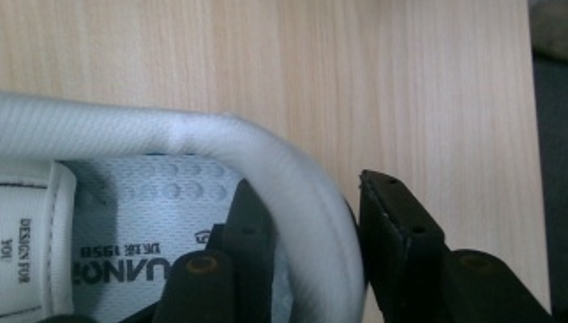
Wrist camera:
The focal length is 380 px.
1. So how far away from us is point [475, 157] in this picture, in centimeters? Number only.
16.5
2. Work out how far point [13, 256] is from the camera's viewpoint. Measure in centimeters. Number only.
8.7
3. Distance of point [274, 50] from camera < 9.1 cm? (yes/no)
No.
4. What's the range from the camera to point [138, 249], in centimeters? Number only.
11.0
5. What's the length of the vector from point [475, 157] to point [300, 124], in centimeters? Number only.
7.7
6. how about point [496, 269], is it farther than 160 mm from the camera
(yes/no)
No.
